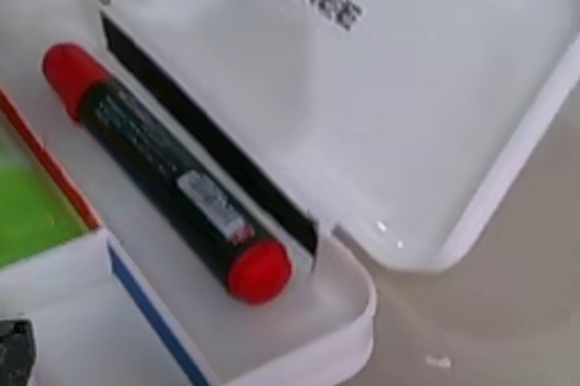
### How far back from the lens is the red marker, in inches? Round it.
9

